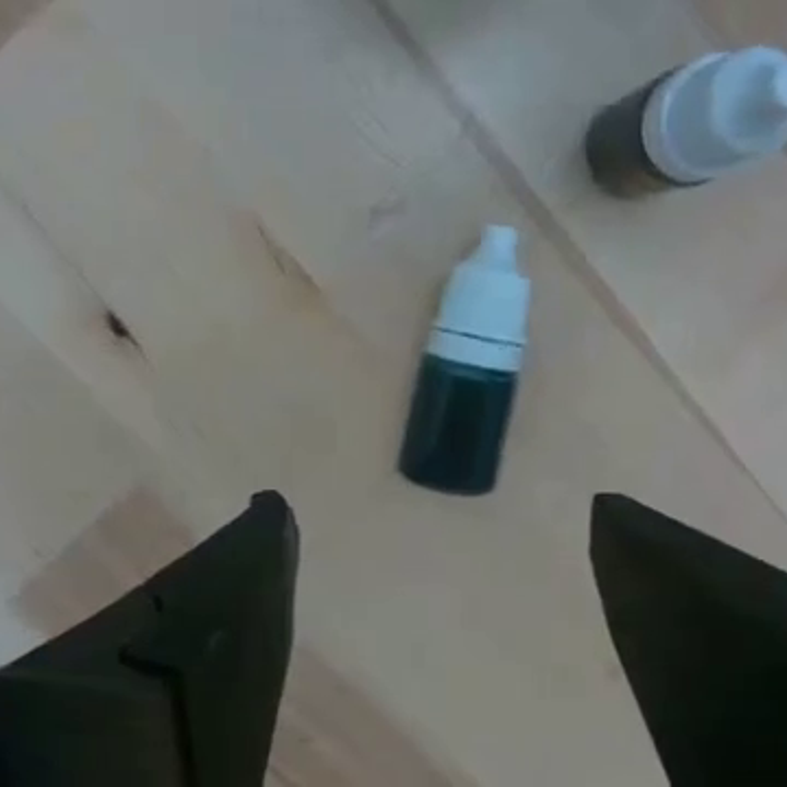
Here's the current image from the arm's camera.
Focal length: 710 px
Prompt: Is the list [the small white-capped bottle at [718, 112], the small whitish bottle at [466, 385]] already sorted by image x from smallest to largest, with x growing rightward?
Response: no

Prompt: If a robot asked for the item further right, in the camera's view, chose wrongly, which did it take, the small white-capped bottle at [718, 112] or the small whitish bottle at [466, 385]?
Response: the small whitish bottle

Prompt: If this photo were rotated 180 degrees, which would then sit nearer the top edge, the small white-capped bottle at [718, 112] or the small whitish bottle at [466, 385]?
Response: the small whitish bottle

